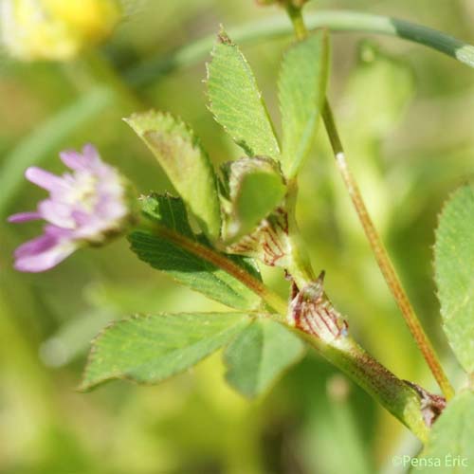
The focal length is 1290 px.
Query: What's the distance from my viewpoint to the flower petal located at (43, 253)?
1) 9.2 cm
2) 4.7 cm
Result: 1
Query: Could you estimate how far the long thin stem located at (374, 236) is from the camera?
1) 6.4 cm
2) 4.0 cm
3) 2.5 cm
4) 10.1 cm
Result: 4
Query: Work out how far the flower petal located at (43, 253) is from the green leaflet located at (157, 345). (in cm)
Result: 1.2 cm
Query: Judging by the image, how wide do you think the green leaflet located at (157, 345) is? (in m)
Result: 0.005 m
